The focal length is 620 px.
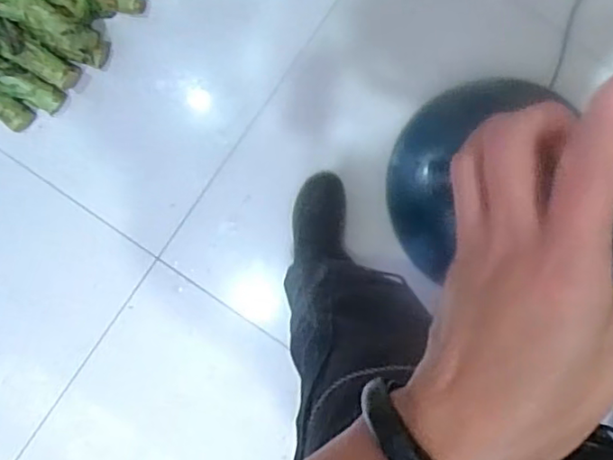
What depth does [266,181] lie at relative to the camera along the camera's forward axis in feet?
4.300

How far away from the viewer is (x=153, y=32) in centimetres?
125.7

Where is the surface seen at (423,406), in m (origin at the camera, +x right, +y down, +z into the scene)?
(0.047, 0.069, 0.259)

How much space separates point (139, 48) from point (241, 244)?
47.1 cm

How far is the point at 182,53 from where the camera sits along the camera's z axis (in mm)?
1294

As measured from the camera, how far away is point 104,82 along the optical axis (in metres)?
1.263

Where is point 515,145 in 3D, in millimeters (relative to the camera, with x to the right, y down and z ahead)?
(87, -35, 251)

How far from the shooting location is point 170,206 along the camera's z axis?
1.358 meters

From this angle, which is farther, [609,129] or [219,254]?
[219,254]

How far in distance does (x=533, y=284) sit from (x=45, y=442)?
1545mm

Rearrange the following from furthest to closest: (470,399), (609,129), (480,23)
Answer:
(480,23) > (470,399) > (609,129)

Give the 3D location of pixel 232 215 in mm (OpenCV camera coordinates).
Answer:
(-160, -37, 1342)

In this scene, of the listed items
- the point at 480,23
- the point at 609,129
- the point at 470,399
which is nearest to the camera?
the point at 609,129

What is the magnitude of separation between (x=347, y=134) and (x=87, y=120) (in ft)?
1.809

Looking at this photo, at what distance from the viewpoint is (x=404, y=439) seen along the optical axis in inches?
9.77

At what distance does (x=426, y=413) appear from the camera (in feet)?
0.843

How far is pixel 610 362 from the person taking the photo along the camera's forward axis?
237mm

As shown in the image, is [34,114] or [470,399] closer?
[470,399]

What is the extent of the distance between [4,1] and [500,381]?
1176 mm

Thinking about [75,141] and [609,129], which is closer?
[609,129]

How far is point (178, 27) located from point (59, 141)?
34.7 cm

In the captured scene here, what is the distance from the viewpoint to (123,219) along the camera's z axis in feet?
4.481

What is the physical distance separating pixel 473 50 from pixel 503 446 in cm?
115.3
